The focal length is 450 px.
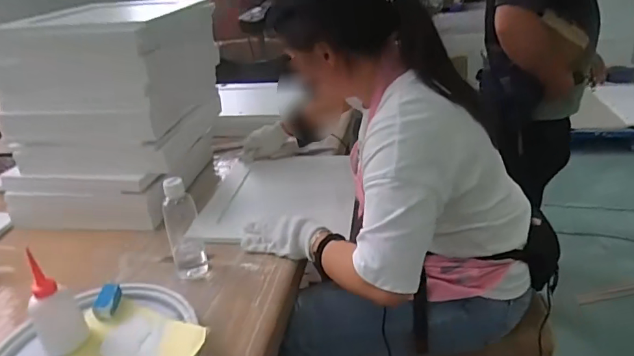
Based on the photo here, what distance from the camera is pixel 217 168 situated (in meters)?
1.317

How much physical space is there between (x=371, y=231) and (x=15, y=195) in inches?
32.14

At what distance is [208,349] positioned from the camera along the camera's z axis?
25.74 inches

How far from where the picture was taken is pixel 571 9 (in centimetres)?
130.7

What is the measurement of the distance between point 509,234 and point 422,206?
0.796ft

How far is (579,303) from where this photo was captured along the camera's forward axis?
1.847m

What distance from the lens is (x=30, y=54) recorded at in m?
0.871

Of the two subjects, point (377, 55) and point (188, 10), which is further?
point (188, 10)

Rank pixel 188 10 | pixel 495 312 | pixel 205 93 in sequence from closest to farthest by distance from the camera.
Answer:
pixel 495 312, pixel 188 10, pixel 205 93

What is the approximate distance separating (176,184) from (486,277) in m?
0.568

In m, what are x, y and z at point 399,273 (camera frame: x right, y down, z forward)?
(0.120, 0.140, 0.667)

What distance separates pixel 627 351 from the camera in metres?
1.729

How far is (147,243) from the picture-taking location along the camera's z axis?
38.01 inches

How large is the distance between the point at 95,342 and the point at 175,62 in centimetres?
58.6

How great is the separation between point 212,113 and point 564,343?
1.643m

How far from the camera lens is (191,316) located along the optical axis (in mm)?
688

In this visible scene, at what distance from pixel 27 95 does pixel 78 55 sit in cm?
14.8

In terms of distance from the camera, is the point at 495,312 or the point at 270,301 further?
the point at 495,312

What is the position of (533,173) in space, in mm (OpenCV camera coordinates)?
(732, -16, 1536)

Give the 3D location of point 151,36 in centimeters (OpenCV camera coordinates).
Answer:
(-31.8, -27.2, 87.6)

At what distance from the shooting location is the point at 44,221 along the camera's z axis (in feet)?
3.301

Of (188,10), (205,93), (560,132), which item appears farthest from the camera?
(560,132)
